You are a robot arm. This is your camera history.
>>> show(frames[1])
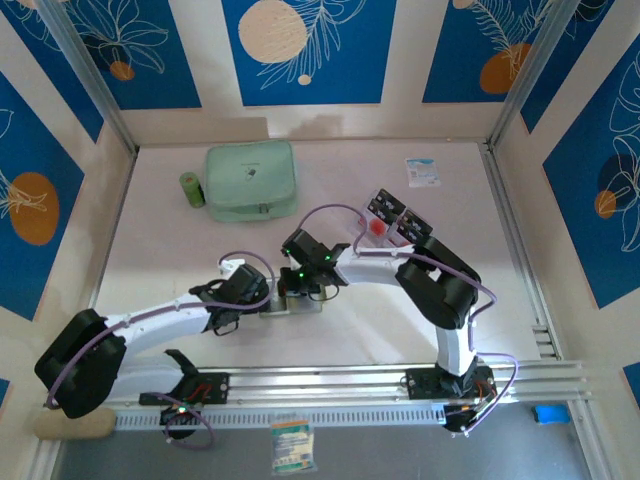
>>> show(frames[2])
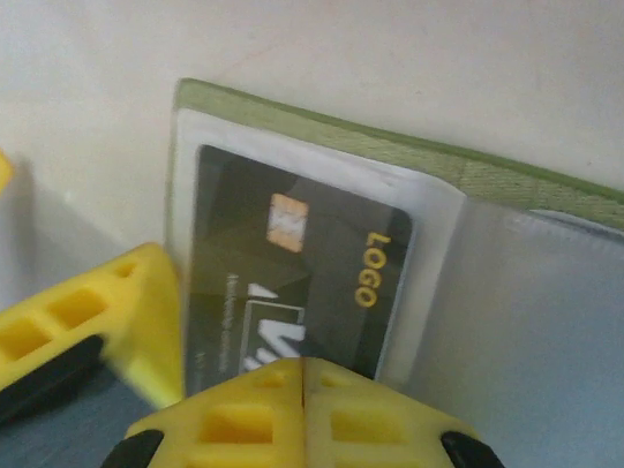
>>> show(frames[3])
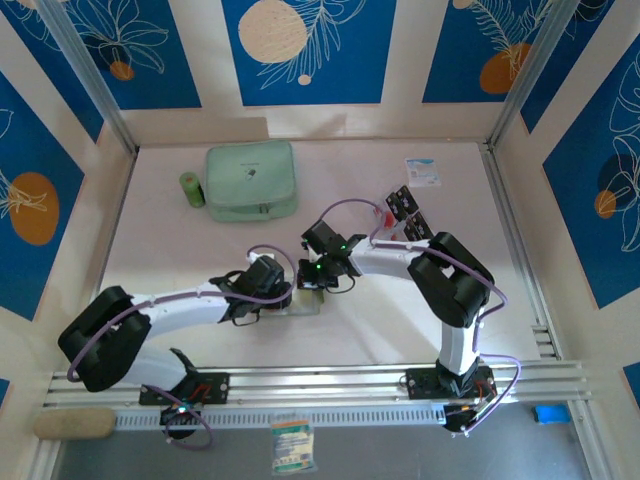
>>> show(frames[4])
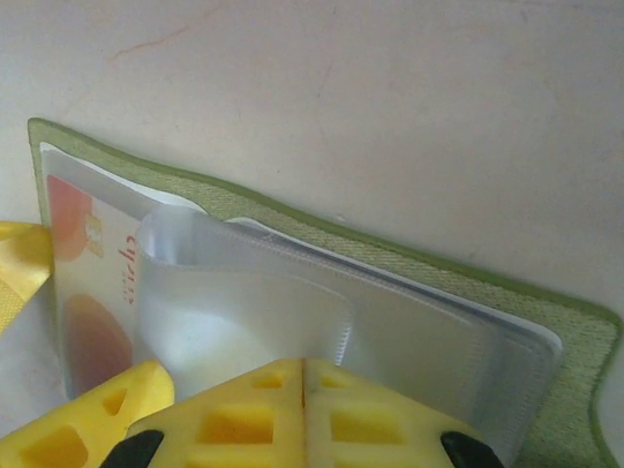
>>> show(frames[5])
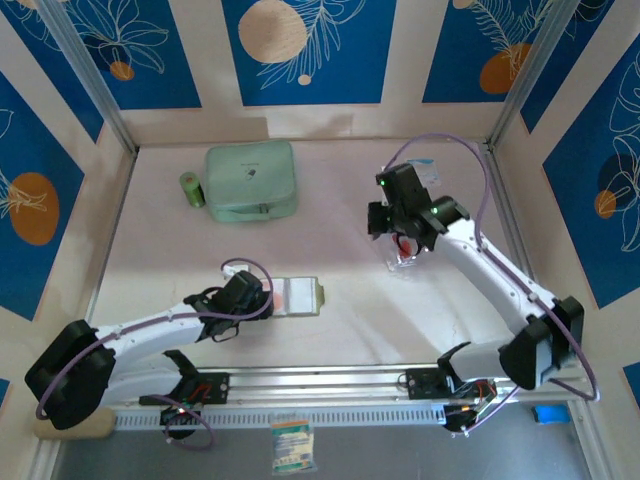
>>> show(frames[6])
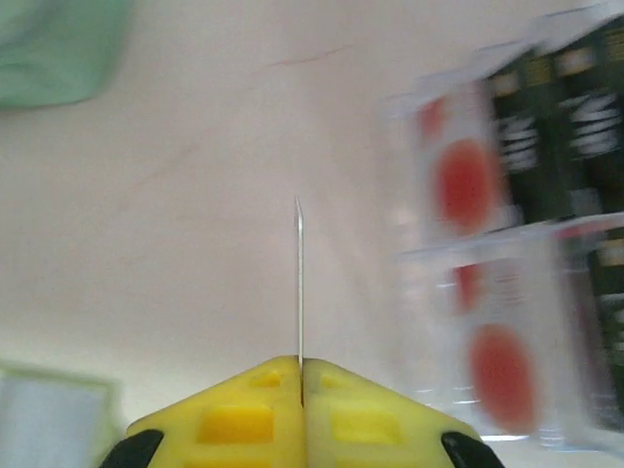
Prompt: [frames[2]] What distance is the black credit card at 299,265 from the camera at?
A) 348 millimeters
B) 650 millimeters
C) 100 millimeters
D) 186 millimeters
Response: C)

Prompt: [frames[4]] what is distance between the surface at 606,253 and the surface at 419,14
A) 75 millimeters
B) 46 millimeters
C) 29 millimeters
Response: B)

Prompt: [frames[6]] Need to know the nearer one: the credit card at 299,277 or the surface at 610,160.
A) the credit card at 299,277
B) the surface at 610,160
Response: B)

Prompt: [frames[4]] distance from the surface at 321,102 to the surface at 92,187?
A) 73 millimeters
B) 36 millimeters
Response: A)

